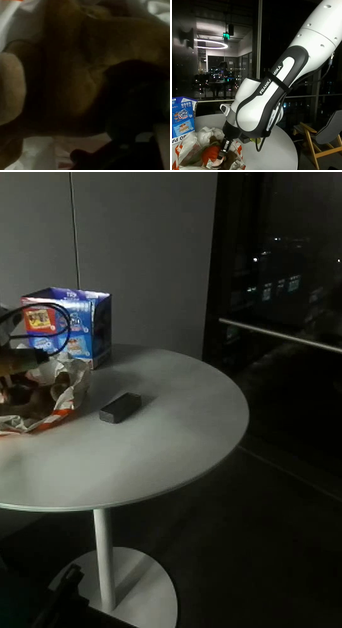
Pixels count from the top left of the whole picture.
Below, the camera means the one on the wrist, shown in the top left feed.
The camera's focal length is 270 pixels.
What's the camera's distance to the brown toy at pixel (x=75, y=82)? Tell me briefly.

Maybe 17.6 centimeters.

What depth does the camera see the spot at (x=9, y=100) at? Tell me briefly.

It's roughly 19.3 centimeters from the lens.

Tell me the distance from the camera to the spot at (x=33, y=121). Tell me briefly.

Roughly 20.0 centimeters from the viewpoint.

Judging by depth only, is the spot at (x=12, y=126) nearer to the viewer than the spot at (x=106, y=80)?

no

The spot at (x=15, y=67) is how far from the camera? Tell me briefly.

Close to 18.7 centimeters.

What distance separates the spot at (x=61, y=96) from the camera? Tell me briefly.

Approximately 18.1 centimeters.

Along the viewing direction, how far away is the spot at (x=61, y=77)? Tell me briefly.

Roughly 17.9 centimeters.

